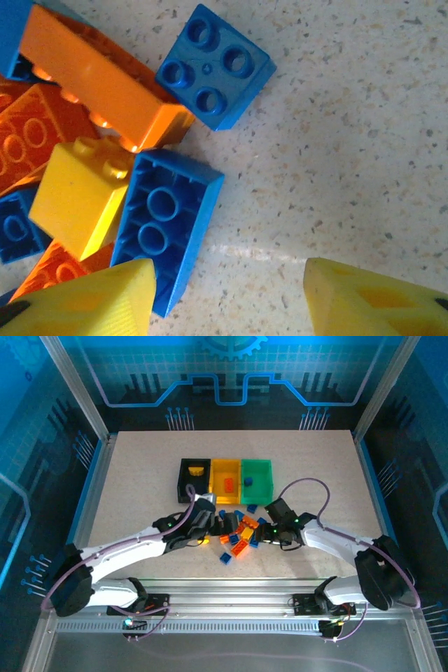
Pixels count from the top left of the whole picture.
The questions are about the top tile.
**Question:** Could you tell me the width of the small yellow brick @ [78, 199] (inches)? Just the number.
**Answer:** 1.4

**Question:** Can u tell how long the small yellow brick @ [78, 199] is
I need it in inches. Just the number.
**Answer:** 2.0

**Question:** Depth to the long orange brick @ [98, 80], please. I need it in inches. Just the number.
**Answer:** 3.7

